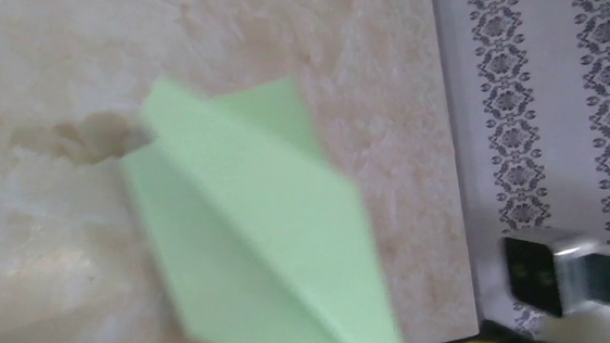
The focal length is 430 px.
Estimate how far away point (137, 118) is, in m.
0.235
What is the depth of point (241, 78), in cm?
30.5
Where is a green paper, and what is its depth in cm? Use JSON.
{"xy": [261, 236], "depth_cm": 18.6}
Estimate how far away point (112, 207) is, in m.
0.218
